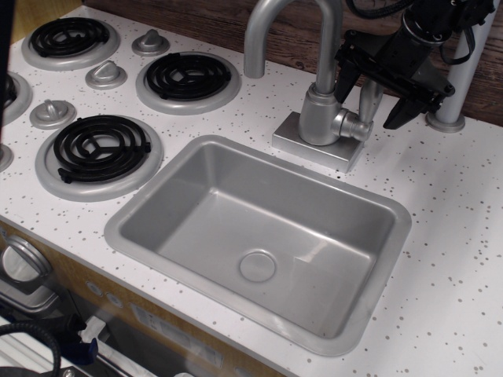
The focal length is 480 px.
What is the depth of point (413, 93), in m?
0.411
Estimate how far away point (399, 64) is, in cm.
38.7
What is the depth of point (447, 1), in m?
0.326
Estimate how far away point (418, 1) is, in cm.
34.6
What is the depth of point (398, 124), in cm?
43.7
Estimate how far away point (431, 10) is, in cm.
33.9
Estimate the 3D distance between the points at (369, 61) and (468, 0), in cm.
10.3
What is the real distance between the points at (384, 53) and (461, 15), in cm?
7.8
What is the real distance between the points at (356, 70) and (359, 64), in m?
0.008
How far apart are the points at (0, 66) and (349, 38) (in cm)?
32.8
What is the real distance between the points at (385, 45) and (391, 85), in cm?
3.5
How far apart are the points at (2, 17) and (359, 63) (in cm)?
34.3
